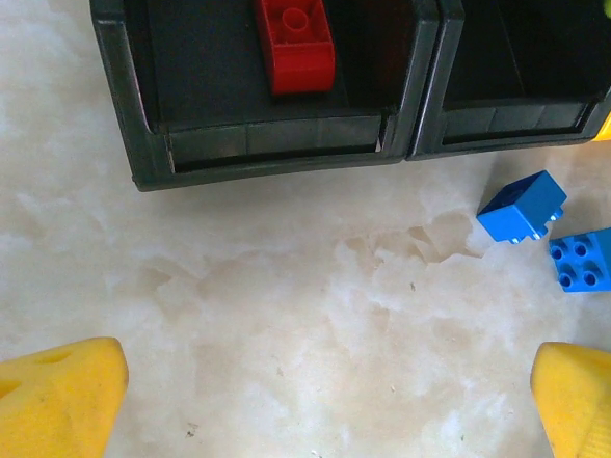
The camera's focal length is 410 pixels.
1. Along the gripper's pointing direction, would the red studded brick at (294,35) lie beyond a 9in advance?
no
2. In this picture, the red studded brick at (294,35) is left of the gripper or right?
left
3. gripper cam: up or down to line up with the red studded brick at (294,35)?
up
